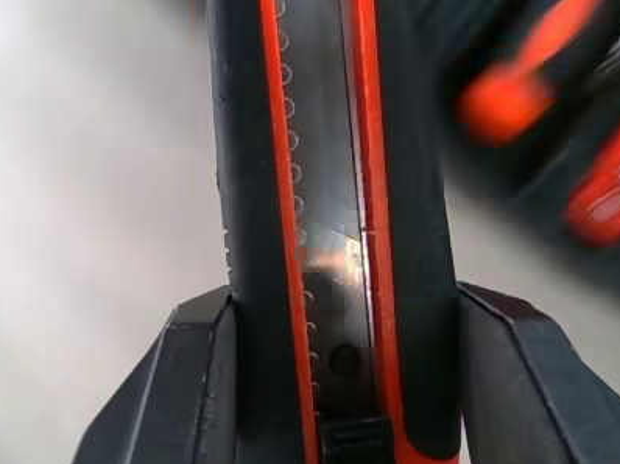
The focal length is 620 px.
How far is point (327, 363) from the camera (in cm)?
9.5
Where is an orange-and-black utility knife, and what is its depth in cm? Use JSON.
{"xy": [331, 179], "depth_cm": 9.7}
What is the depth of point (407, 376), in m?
0.093
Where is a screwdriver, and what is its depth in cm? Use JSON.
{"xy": [569, 27], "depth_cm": 17.8}
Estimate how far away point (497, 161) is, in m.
0.182
